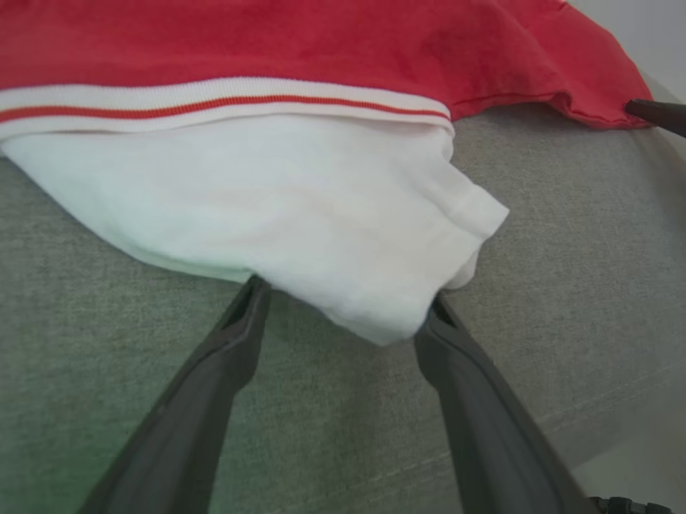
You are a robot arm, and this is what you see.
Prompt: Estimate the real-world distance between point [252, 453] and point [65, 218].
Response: Looks like 0.08 m.

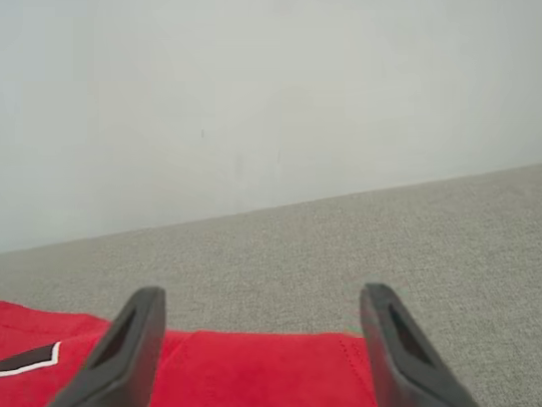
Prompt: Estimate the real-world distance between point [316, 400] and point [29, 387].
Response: Looks like 0.12 m.

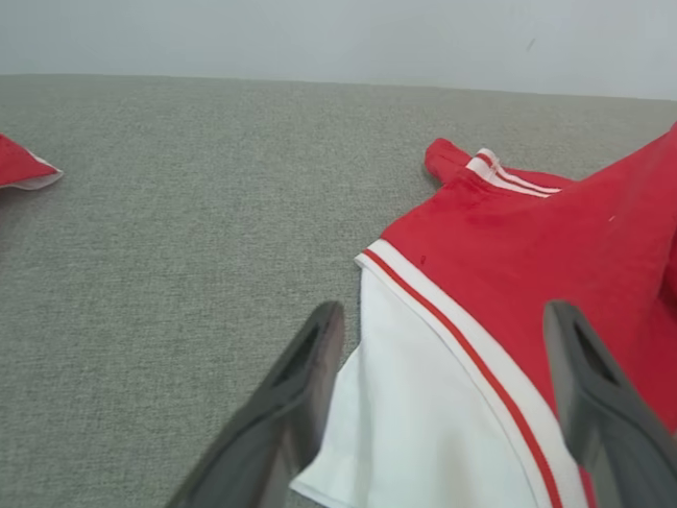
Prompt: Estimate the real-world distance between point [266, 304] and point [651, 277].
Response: Looks like 0.16 m.

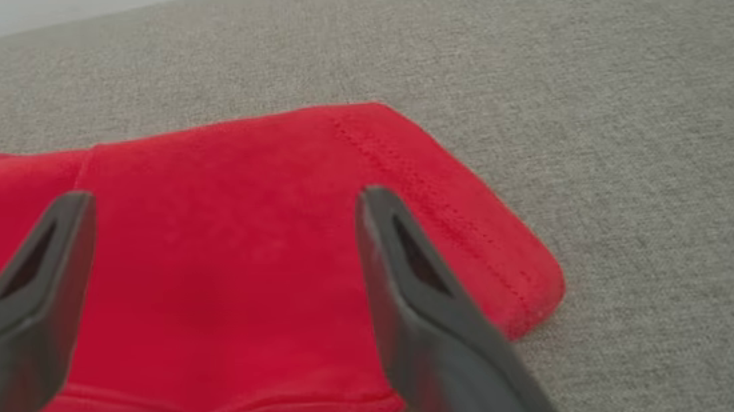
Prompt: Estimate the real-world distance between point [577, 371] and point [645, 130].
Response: Looks like 0.09 m.

